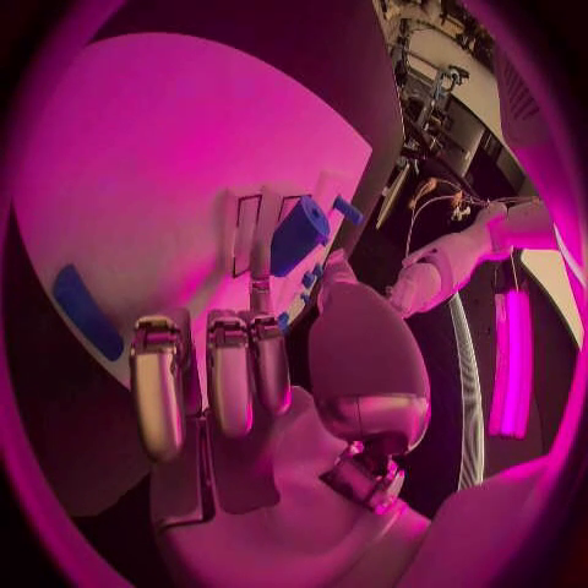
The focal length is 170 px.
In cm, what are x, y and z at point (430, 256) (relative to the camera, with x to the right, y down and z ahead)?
(33.1, -6.9, 29.8)

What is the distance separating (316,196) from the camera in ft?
0.563

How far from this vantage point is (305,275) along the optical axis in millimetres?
285

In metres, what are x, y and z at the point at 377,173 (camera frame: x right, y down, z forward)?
(0.228, -0.248, 0.345)

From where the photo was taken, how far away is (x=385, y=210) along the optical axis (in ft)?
4.522

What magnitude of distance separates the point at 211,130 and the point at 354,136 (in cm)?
18.7

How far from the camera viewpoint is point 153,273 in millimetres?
79

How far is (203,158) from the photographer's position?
69 millimetres

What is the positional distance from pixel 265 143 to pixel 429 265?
0.389m

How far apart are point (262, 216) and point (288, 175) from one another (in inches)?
1.67

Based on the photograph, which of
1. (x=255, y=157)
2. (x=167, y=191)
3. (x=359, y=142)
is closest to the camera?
(x=167, y=191)

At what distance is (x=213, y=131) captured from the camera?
64 mm

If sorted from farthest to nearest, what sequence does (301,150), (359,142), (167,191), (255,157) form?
1. (359,142)
2. (301,150)
3. (255,157)
4. (167,191)

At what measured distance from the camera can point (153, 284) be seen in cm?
8.2

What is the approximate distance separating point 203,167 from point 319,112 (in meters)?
0.102

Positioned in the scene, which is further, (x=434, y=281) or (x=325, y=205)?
(x=434, y=281)

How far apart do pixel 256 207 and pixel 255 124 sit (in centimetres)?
4.4

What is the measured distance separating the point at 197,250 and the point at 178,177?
43 mm

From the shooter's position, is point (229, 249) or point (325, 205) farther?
point (325, 205)

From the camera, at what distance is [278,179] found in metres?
0.120

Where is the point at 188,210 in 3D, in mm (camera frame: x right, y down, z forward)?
(-58, -38, 78)

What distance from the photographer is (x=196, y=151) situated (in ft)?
0.208

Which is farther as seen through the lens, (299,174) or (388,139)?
(388,139)
